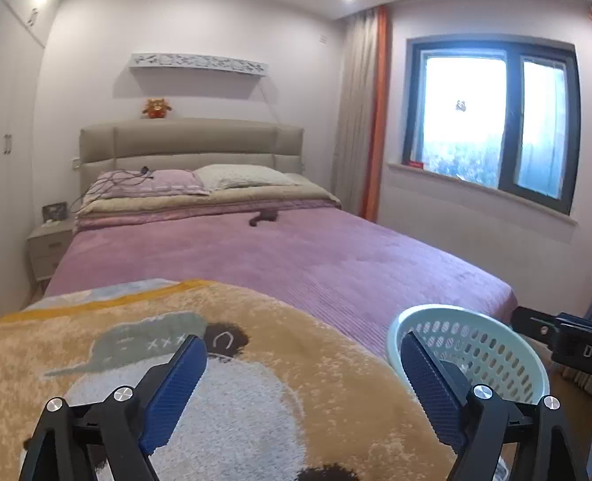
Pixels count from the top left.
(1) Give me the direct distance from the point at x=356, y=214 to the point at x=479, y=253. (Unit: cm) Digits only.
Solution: 114
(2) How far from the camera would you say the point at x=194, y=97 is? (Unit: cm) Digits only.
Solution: 189
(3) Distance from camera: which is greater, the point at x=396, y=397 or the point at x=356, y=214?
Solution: point at x=356, y=214
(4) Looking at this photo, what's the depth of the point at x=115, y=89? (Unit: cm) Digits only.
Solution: 151
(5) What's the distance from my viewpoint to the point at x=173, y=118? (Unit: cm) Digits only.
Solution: 184
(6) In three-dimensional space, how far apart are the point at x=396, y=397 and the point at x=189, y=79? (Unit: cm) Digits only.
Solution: 235
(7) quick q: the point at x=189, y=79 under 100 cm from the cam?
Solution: no
